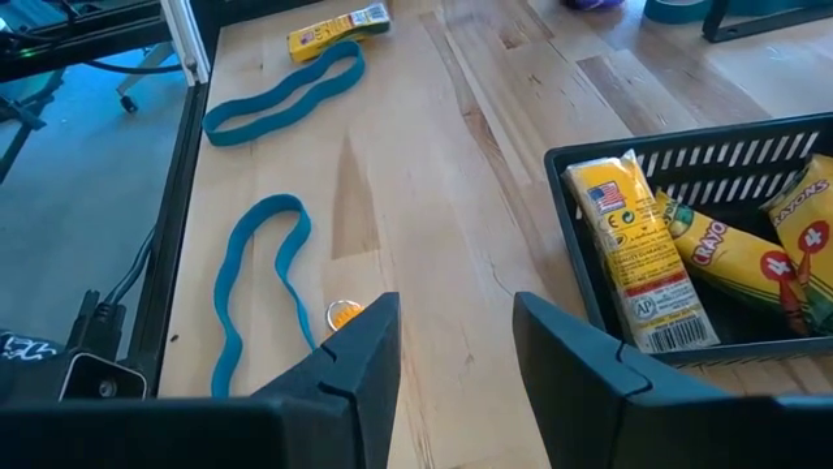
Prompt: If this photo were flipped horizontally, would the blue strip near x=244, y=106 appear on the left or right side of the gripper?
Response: right

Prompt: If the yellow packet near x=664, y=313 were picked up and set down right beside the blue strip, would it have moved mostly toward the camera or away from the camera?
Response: away from the camera

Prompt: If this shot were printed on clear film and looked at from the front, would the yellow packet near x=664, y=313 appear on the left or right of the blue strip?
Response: right

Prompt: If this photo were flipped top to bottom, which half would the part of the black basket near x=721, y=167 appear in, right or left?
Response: right

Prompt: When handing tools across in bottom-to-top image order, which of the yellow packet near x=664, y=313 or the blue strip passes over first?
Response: the yellow packet

